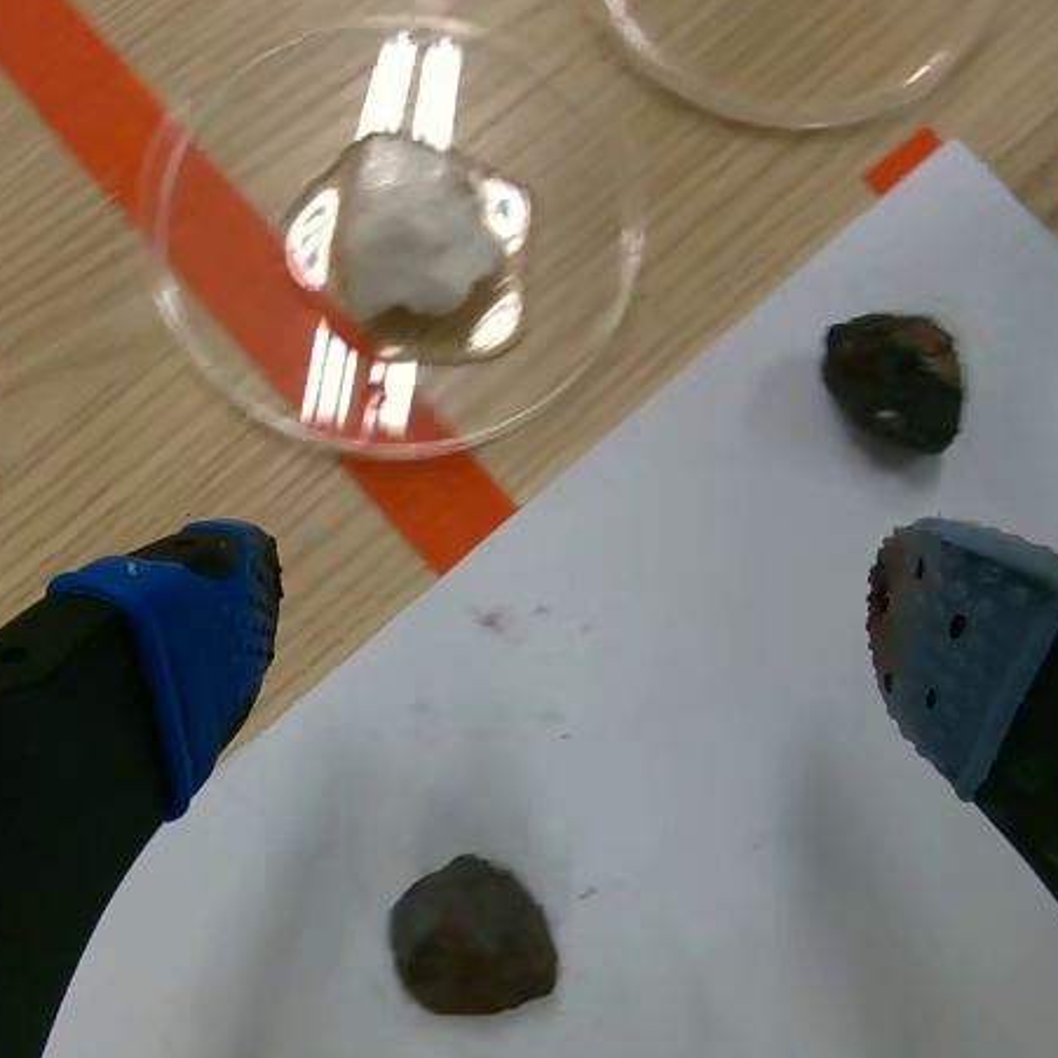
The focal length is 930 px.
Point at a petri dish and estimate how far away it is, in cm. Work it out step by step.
Location: (247, 179)
Endpoints: (217, 384), (565, 91)
Size in the image = sqrt((565 - 217)^2 + (384 - 91)^2) = 455 px
Physical size ≈ 9.0 cm
Depth = focal length * physical size / size in the image = 930 * 9.0 / 455 = 18.4 cm
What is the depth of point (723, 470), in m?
0.17
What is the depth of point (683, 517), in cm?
16.9
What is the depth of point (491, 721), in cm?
16.2
